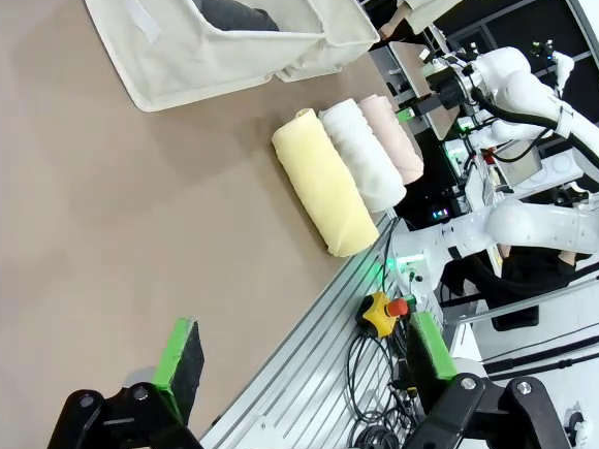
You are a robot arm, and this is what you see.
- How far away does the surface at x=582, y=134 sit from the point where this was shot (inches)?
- About 23.9 inches
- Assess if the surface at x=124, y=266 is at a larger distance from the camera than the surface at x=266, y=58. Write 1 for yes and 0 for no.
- 0
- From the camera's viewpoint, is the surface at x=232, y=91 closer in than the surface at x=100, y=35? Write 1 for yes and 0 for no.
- 0
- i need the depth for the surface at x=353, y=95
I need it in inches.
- About 33.2 inches
